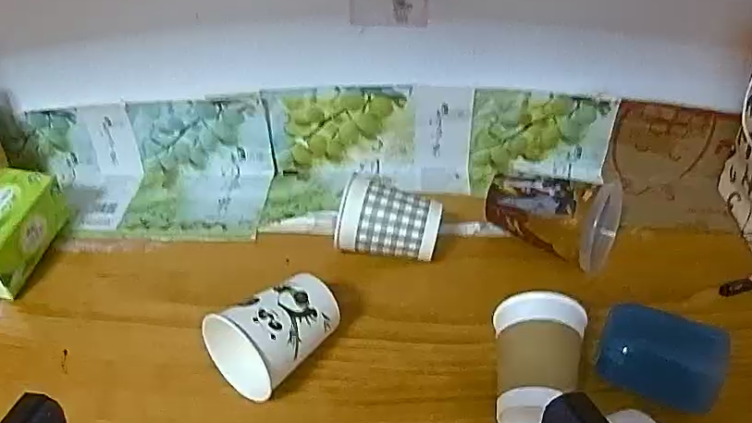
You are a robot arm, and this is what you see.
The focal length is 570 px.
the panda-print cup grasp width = 0.060 m
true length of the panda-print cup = 0.102 m
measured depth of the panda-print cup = 0.381 m
